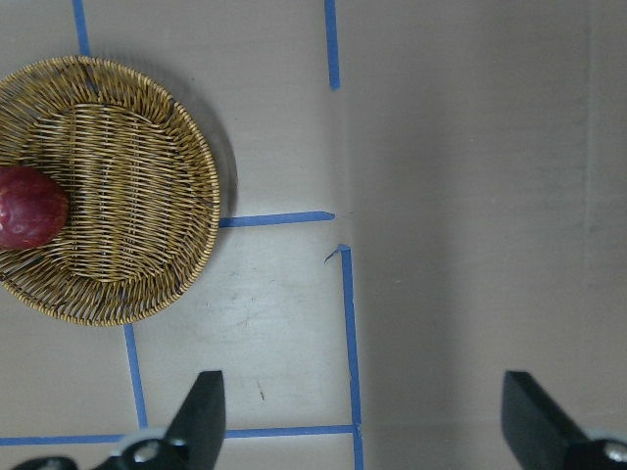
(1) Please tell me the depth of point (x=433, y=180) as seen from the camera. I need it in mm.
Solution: Approximately 444 millimetres.
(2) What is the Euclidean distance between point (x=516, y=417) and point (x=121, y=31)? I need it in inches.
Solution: Approximately 18.0 inches.
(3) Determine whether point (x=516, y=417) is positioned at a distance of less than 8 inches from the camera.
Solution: Yes.
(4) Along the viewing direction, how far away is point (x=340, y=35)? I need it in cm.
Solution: Approximately 42.4 centimetres.
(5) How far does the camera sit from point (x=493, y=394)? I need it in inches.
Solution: Approximately 18.9 inches.
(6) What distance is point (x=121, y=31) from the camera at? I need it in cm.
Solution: Approximately 43.1 centimetres.
